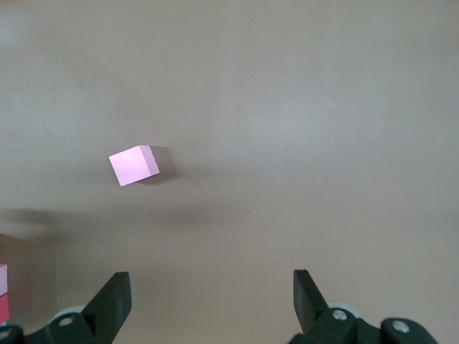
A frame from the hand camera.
Q: How deep is the pink block @ (134, 164) relative to the fingertips, in the gripper's pointing direction?
A: The pink block @ (134, 164) is 347 mm ahead.
Q: left/right distance from the fingertips to the pink block @ (134, 164)
A: Probably 162 mm left.
Q: Based on the wrist camera, what up or down move of the end effector aligns it with the pink block @ (134, 164)?
A: You need 36 mm up.
